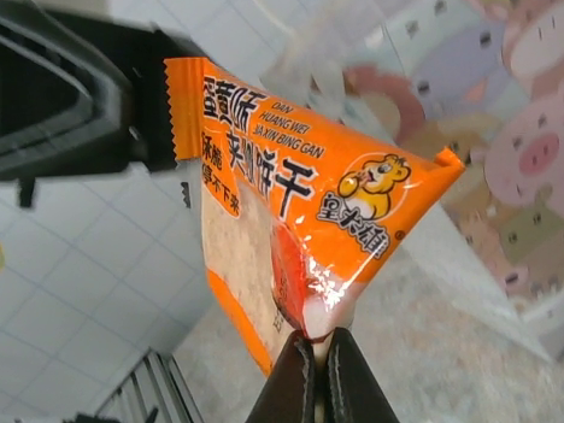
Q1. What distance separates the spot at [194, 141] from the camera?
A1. 13.6 cm

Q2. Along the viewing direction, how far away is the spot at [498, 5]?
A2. 21.3 cm

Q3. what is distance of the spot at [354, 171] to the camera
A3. 8.0 cm

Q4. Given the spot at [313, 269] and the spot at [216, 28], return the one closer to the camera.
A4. The spot at [313, 269]

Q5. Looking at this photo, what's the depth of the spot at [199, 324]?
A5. 72.5 cm

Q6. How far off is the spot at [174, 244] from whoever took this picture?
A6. 76.1 cm

